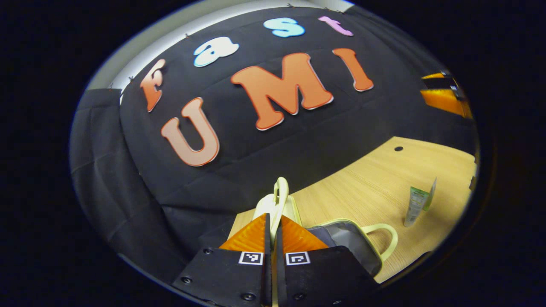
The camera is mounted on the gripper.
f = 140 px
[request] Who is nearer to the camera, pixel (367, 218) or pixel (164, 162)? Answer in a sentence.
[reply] Pixel (367, 218) sits closer.
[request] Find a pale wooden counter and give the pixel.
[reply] (383, 178)
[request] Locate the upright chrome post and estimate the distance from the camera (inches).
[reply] I can't see the upright chrome post here.
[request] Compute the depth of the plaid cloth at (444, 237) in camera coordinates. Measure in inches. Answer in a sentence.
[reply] There isn't a plaid cloth in this view.
